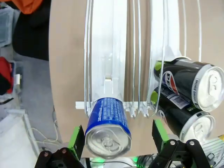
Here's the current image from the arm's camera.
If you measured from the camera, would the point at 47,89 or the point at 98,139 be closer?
point at 98,139
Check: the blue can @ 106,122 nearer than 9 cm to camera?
No.
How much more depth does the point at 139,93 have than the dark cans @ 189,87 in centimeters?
13.3
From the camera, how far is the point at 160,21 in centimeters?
22.1
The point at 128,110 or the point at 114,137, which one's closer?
point at 114,137
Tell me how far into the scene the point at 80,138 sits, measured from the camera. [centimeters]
12.8
